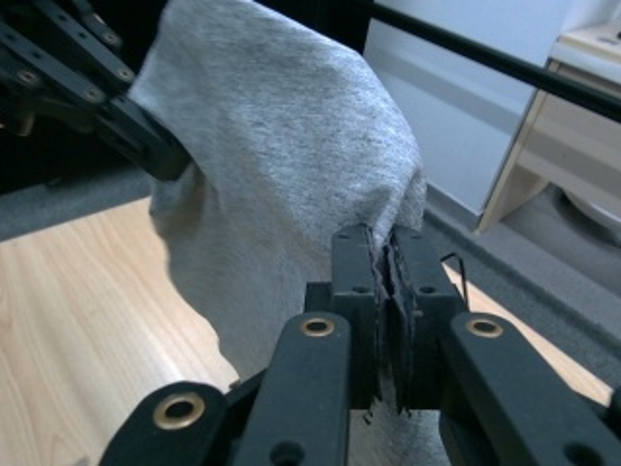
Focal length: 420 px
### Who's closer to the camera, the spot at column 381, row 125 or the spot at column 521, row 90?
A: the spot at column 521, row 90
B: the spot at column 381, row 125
B

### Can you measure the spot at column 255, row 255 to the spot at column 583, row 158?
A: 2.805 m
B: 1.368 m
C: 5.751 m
B

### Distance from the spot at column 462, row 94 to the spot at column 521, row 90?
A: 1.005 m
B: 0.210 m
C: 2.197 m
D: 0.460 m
B

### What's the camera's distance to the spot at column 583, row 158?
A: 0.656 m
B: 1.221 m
B

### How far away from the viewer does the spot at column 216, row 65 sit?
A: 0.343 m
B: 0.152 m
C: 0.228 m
B

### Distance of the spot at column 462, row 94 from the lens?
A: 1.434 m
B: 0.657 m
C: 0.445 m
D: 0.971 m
A

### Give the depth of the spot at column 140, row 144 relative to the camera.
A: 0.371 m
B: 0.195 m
B

